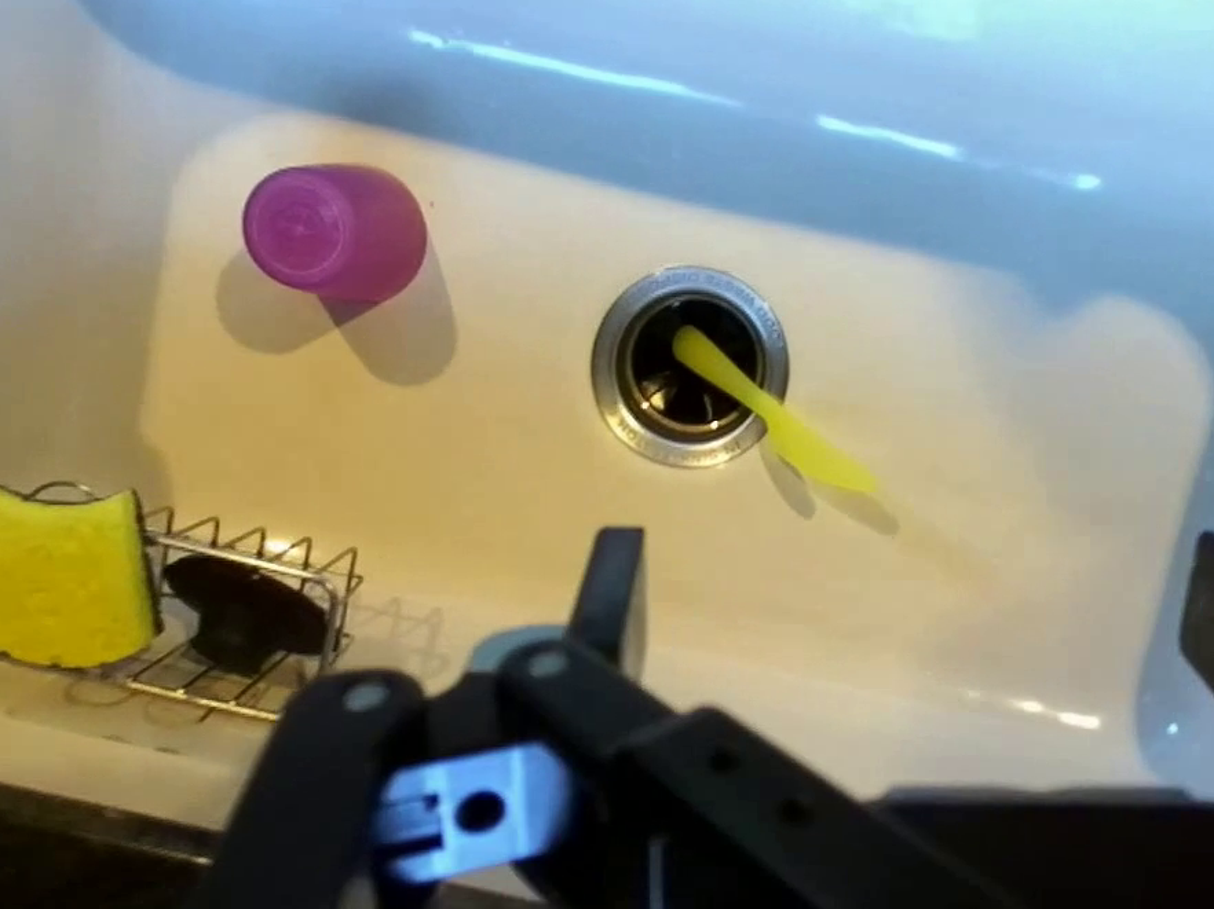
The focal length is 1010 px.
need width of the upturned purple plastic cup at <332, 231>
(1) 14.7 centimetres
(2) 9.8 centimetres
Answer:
(2) 9.8 centimetres
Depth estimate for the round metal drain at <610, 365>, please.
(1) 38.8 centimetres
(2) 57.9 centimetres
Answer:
(2) 57.9 centimetres
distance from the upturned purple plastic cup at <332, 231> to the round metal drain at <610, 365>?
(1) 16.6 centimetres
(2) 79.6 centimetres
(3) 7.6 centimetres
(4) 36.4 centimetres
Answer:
(1) 16.6 centimetres
